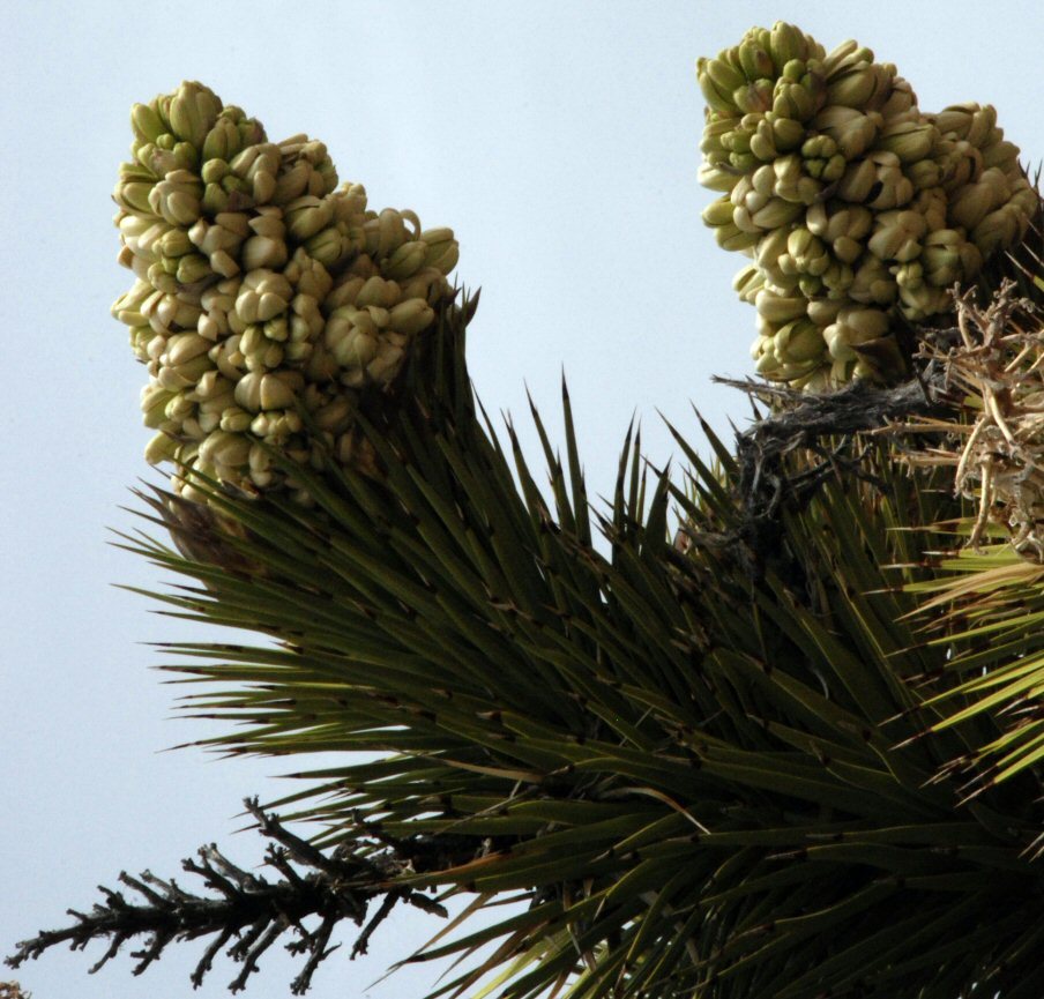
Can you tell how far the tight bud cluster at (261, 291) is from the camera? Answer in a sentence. The tight bud cluster at (261, 291) sits about 1.53m away.
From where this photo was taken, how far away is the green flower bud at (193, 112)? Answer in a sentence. It's roughly 1.59m from the lens.
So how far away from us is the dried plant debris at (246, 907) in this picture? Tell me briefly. Somewhere near 1.46m.
